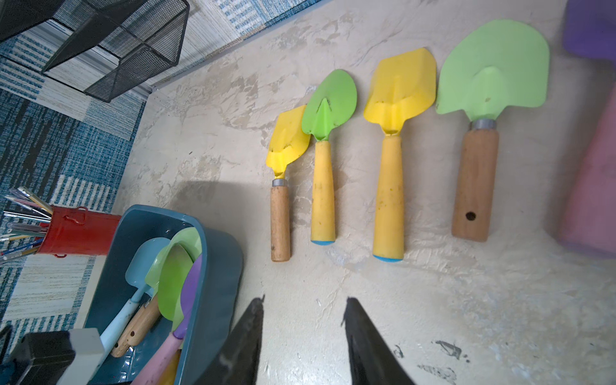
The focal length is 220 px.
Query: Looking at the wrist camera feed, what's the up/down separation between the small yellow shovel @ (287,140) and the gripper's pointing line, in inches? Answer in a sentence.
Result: Aligning the fingers with the small yellow shovel @ (287,140), as seen in the wrist camera, takes a vertical move of 0.8 inches up.
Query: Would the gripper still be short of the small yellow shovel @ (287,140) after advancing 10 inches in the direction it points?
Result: No.
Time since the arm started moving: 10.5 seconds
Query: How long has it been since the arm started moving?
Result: 10.5 seconds
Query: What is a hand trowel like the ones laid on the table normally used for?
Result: It is used for digging and moving soil when gardening.
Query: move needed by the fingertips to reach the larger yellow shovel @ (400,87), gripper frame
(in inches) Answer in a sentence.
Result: From the current fingertip position, the larger yellow shovel @ (400,87) is reached by moving 3.5 inches to the right, 3.1 inches up and 6.5 inches forward.
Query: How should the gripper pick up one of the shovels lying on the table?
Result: Grasp it around the handle.
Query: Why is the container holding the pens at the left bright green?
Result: The container holding the pens is red, not green.
